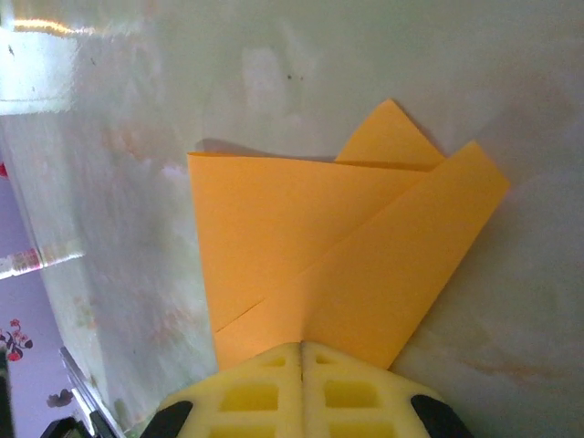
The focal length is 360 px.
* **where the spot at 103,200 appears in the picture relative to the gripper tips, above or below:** above
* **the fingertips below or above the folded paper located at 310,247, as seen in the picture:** below
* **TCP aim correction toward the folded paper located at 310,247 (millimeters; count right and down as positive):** 2, -33
